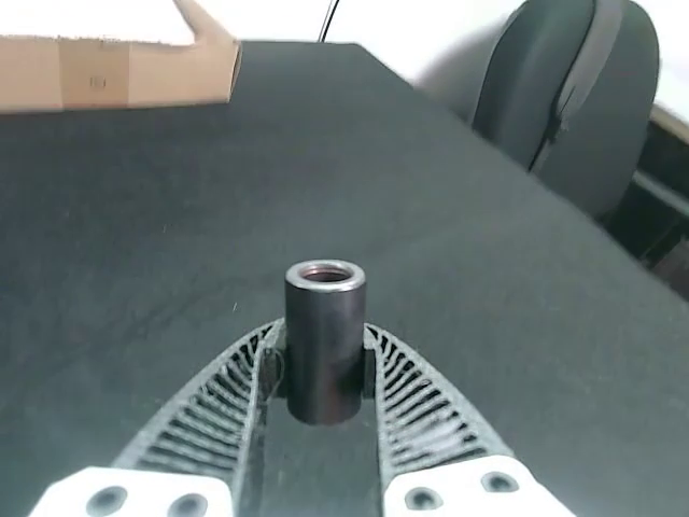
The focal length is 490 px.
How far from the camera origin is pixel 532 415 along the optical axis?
0.875ft

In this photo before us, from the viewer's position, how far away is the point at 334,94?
489mm

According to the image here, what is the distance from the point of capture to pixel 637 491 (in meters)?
0.250

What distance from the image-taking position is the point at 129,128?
1.135 feet

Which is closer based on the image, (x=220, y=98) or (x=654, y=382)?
(x=654, y=382)

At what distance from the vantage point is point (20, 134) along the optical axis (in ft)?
1.007

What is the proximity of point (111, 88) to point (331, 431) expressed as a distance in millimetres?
275

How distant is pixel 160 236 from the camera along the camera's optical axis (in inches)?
11.07

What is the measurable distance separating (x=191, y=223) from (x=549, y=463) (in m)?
0.237

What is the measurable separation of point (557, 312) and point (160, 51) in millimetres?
330

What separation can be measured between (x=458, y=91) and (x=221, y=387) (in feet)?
2.941

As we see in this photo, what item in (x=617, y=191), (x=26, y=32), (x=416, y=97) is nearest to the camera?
(x=26, y=32)

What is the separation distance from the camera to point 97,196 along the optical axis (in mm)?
290

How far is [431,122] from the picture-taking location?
1.669 feet

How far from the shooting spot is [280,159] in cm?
37.4

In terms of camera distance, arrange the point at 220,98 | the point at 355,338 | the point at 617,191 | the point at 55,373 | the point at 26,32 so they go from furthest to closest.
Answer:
the point at 617,191 > the point at 220,98 > the point at 26,32 > the point at 55,373 > the point at 355,338

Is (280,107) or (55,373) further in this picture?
(280,107)

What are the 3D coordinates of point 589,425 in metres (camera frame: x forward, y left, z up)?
(0.273, -0.139, -0.097)

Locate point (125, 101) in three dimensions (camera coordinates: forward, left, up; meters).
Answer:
(0.355, 0.155, 0.109)

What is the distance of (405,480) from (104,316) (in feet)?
0.655

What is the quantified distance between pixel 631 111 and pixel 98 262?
1014 millimetres

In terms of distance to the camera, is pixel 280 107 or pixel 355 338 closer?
pixel 355 338

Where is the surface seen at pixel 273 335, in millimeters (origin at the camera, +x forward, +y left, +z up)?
(128, 17, -22)
